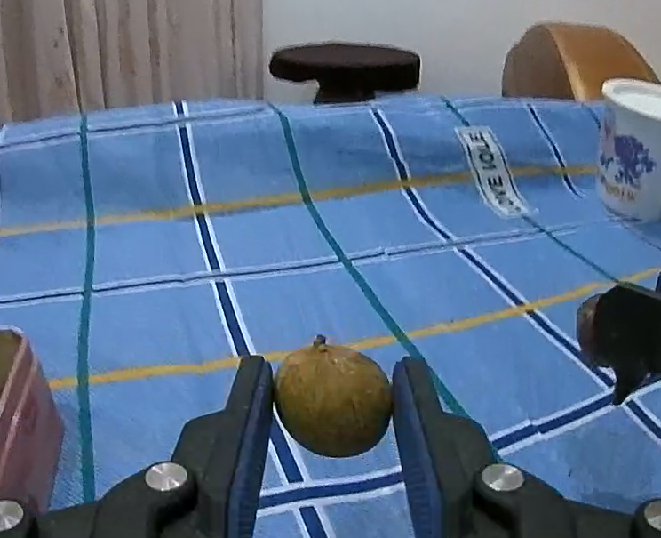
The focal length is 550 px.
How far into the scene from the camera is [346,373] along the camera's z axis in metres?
0.119

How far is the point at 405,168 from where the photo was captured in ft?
1.352

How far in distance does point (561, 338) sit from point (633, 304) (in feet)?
0.489

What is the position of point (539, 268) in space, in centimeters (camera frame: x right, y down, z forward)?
(13.2, 0.1, 32.7)

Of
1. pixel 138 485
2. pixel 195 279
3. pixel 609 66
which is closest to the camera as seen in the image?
pixel 138 485

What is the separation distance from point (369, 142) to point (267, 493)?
0.290 metres

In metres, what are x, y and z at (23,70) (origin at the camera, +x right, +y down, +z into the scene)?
(-0.798, -0.501, 1.186)

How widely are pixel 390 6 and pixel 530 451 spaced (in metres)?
2.534

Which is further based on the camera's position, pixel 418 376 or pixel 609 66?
pixel 609 66

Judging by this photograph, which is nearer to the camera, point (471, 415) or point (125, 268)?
point (471, 415)

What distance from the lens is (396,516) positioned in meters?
0.180

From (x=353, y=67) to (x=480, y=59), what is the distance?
30.76 inches

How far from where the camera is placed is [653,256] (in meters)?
0.341

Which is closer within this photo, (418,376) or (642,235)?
(418,376)

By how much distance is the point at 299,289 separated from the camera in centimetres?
30.5

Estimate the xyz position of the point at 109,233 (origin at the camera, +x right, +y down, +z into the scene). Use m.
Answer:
(-0.149, -0.023, 0.348)

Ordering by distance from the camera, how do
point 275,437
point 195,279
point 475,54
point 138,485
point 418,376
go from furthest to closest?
point 475,54 > point 195,279 > point 275,437 > point 418,376 > point 138,485

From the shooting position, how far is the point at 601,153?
41.7cm

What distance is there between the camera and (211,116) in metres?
0.403

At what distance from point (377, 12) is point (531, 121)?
221.7cm

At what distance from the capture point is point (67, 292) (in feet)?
0.962

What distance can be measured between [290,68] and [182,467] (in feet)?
6.900

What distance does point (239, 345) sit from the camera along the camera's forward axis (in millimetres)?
261
